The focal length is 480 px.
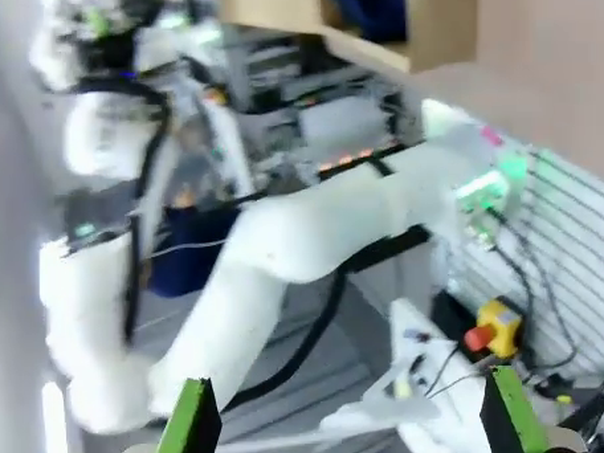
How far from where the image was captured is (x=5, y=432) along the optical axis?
2.152 metres

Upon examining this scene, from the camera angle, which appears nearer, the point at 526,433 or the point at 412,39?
the point at 526,433

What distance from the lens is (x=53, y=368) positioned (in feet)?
10.736

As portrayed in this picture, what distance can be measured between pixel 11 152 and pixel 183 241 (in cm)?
298.4

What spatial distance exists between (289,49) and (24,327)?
2.639 meters

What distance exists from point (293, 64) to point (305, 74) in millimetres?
138

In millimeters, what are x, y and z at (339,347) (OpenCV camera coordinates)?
(286, 921, 3583)

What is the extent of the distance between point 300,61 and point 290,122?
0.314 metres

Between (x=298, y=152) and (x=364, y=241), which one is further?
(x=298, y=152)

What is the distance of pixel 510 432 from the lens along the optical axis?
0.100 m

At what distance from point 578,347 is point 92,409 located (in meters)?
0.722

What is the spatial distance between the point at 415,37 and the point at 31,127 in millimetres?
5478

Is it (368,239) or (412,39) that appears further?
(368,239)

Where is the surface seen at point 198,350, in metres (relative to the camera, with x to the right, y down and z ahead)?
(-0.138, 0.161, 0.609)

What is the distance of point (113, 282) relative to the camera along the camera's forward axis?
670mm

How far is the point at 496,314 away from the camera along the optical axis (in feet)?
2.528

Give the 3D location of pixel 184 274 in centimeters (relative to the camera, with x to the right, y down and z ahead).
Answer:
(-64.1, 25.8, 257.0)

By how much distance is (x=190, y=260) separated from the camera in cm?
253.4

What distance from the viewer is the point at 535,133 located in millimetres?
426

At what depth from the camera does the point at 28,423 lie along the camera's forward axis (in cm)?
245.7

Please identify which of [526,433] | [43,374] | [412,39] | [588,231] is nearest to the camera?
[526,433]

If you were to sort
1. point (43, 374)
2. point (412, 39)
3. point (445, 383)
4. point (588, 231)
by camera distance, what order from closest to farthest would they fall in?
point (412, 39), point (588, 231), point (445, 383), point (43, 374)

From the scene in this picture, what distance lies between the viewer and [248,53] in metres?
2.009
